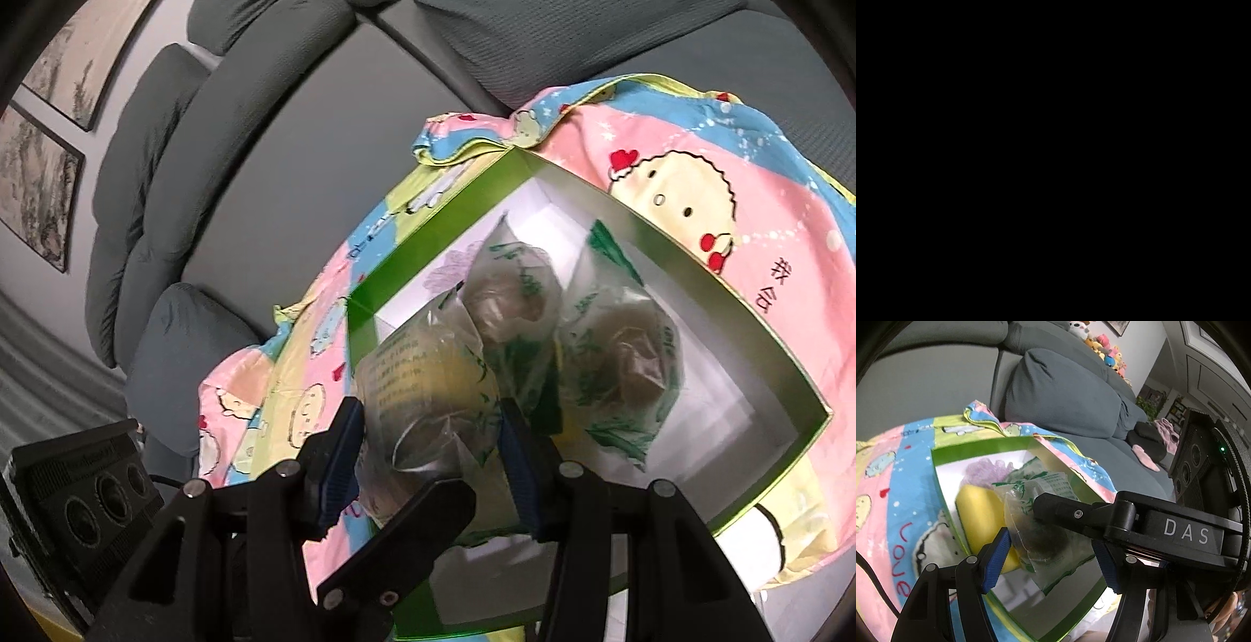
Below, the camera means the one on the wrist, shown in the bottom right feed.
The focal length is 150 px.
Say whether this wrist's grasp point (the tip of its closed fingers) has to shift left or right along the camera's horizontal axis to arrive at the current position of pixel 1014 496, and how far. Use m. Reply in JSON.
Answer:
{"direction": "left", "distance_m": 0.029}

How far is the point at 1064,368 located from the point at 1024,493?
0.57 metres

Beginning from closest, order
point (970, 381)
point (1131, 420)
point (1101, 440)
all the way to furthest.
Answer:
1. point (970, 381)
2. point (1101, 440)
3. point (1131, 420)

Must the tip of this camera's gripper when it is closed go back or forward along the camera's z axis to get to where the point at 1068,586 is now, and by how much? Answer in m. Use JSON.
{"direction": "forward", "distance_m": 0.052}

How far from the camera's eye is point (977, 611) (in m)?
0.04

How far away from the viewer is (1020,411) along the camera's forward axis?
48.6 cm

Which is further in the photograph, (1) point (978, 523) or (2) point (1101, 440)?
(2) point (1101, 440)

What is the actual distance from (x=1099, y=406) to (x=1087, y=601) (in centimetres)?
76.7

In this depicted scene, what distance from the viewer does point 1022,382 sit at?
0.44 metres

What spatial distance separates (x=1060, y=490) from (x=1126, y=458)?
75.8cm

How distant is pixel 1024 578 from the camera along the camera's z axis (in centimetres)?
17.0

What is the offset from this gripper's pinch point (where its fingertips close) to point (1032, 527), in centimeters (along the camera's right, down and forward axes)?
(-1.5, -0.7, -1.7)

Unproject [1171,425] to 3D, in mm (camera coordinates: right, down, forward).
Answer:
(1193, -641, 1068)

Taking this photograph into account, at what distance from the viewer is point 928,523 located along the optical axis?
0.552 ft

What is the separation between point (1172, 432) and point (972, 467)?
1.61m

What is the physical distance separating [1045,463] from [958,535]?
0.22 m

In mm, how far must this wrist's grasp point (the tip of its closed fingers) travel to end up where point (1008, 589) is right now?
103

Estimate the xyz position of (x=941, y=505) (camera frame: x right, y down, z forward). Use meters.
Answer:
(-0.177, 0.024, 0.197)

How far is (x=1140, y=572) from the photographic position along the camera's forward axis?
0.203 feet

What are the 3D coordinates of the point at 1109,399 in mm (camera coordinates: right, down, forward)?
(320, -497, 693)

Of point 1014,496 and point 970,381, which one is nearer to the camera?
point 1014,496

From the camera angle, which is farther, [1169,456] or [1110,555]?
[1169,456]

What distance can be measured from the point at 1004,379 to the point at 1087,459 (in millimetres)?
487

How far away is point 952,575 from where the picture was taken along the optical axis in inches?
2.46

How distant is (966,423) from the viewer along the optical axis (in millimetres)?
411

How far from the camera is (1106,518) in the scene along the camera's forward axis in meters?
0.07

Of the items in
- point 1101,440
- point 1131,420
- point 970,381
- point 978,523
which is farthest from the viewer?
point 1131,420
